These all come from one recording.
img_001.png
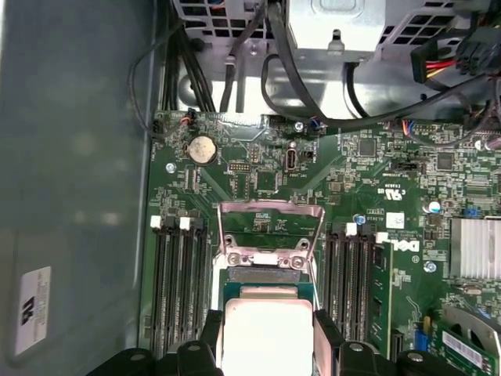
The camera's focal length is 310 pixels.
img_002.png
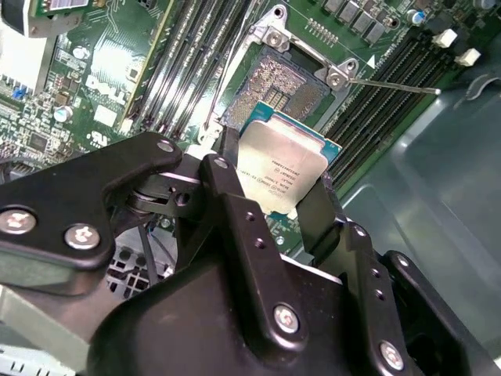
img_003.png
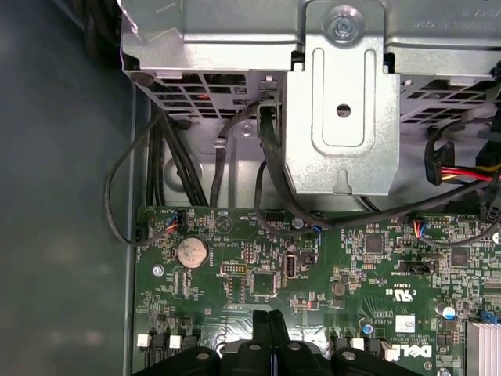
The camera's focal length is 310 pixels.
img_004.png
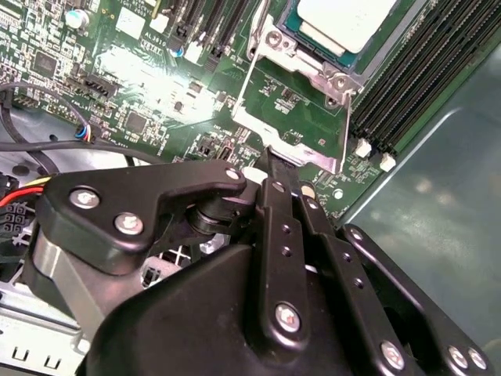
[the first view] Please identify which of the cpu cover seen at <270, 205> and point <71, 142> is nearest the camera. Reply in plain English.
That's point <71, 142>.
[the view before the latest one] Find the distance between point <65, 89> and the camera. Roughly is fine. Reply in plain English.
About 0.14 m from the camera.
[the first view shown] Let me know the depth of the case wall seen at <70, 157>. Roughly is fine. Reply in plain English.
Around 0.14 m.
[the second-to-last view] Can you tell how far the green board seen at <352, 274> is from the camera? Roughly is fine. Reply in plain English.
About 0.21 m.
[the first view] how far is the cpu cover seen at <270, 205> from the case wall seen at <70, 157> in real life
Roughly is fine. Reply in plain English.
About 0.13 m apart.
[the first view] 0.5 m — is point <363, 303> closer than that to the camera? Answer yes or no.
yes
